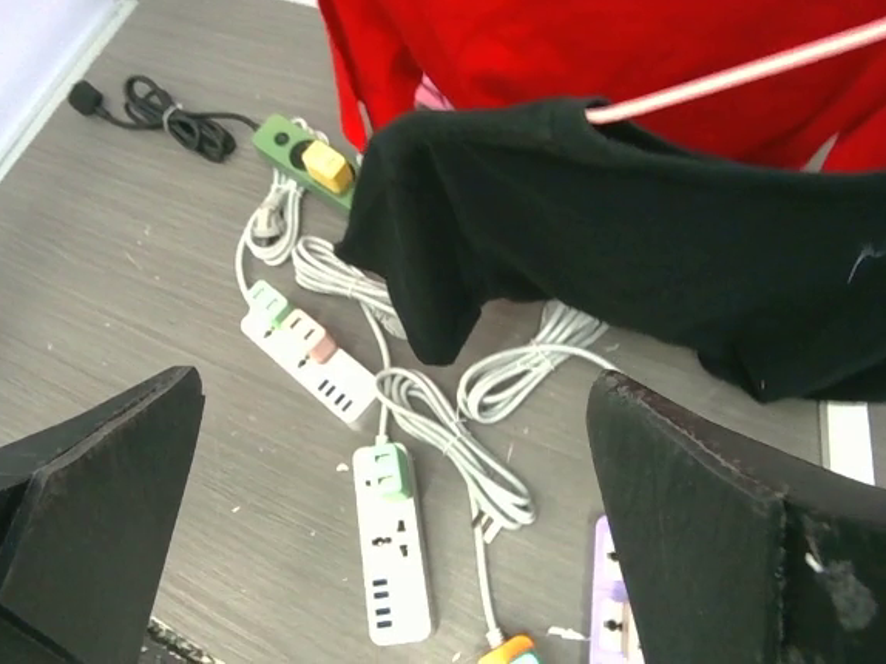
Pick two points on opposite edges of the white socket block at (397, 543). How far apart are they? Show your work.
Real size ≈ 5.2 cm
Endpoints: (360, 548), (422, 541)
Size in pixels = sqrt((422 - 360)^2 + (548 - 541)^2) = 62 px
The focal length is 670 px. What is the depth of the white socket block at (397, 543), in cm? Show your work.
Depth = focal length * real size / size in pixels = 670 * 5.2 / 62 = 56.2 cm
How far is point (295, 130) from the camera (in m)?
0.719
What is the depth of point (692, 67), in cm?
44.2
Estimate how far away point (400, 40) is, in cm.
52.3
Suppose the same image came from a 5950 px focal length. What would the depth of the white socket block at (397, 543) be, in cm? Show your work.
Depth = focal length * real size / size in pixels = 5950 * 5.2 / 62 = 499.0 cm
